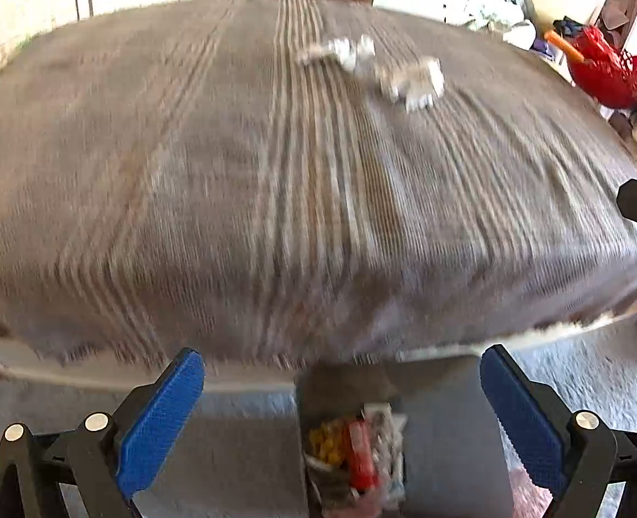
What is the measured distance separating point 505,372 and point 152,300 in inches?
6.45

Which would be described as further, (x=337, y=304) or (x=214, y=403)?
(x=214, y=403)

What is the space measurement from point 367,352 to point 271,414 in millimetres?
260

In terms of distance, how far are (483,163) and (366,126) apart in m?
0.093

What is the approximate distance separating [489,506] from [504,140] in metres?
0.499

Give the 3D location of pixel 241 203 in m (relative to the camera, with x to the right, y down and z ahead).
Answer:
(-0.041, -0.029, 0.175)

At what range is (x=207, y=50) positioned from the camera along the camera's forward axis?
286 millimetres

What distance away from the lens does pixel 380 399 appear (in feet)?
1.441

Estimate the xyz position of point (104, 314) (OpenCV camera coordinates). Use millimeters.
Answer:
(-129, 33, 174)

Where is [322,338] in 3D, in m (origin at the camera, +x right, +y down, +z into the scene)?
(0.002, 0.055, 0.234)

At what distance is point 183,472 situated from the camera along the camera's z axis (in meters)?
0.394

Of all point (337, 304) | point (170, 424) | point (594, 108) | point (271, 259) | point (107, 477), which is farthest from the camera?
point (594, 108)

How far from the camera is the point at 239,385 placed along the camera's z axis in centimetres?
43.1

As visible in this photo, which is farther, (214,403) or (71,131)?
(214,403)

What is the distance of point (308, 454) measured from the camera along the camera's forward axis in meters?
0.402

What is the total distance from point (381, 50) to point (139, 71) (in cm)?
25.9

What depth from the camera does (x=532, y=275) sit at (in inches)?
7.83

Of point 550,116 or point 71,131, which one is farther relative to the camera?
point 550,116

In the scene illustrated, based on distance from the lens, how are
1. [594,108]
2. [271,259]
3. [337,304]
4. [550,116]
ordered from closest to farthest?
[271,259]
[337,304]
[550,116]
[594,108]

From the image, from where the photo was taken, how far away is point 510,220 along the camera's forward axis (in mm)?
198

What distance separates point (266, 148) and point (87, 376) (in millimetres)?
430

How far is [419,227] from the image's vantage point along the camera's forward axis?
0.182 m

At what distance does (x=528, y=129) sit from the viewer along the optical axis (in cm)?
28.1
